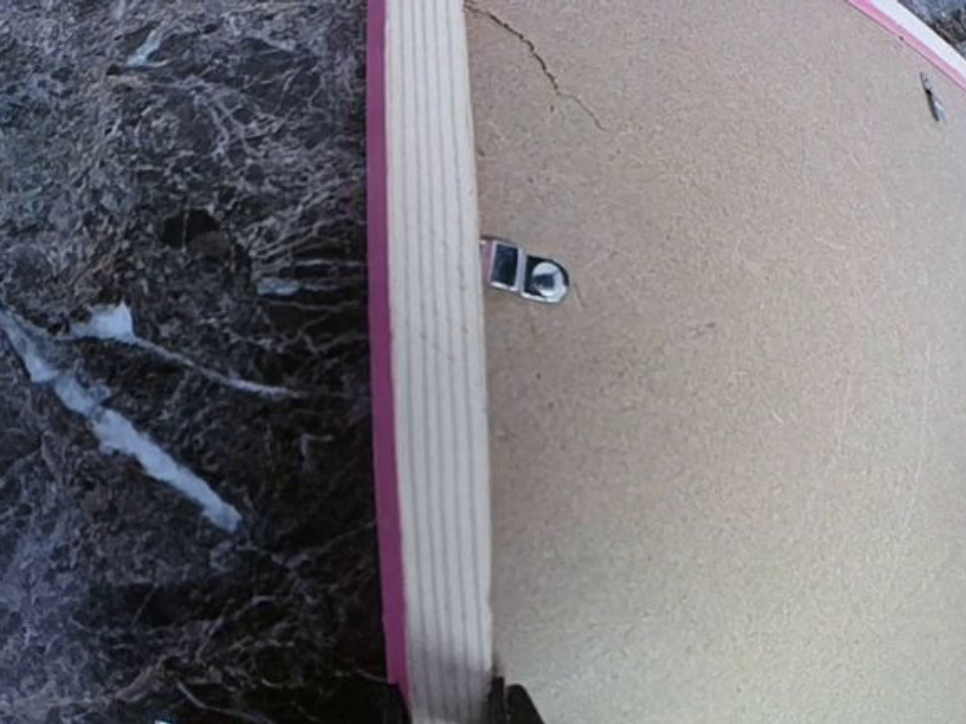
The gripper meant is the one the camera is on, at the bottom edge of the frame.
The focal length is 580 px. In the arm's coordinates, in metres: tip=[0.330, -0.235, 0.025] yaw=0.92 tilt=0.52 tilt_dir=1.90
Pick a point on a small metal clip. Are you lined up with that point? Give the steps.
Small metal clip: pixel (536, 278)
Going straight down, the gripper lands at: (436, 693)
Gap right in the image ~ 0.019 m
Gap up in the image ~ 0.076 m
Image right, in the arm's axes = (cos(yaw), sin(yaw)) = (cos(0.92), sin(0.92)) = (0.606, 0.796)
Image up, in the arm's axes = (-sin(yaw), cos(yaw)) = (-0.796, 0.606)
Move = gap right * image right + gap up * image up = 0.019 * (0.606, 0.796) + 0.076 * (-0.796, 0.606) = (-0.049, 0.061) m
Target = tip + move = (0.330, -0.235) + (-0.049, 0.061) = (0.281, -0.174) m
Distance to move = sqrt((-0.049)**2 + 0.061**2) = 0.078 m
Lined up (within 0.02 m)? 0.078 >= 0.02, so no
